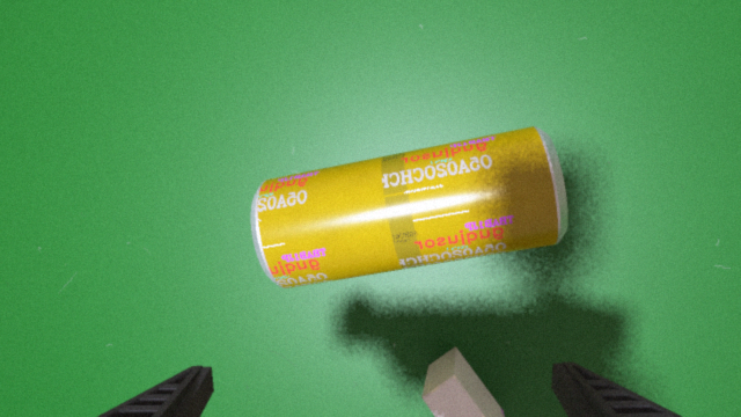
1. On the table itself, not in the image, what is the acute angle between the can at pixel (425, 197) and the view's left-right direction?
10 degrees
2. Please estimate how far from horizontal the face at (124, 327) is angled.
0 degrees
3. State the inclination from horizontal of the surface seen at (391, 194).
15 degrees
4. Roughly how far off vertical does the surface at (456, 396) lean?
90 degrees
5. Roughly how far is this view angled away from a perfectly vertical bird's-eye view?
10 degrees
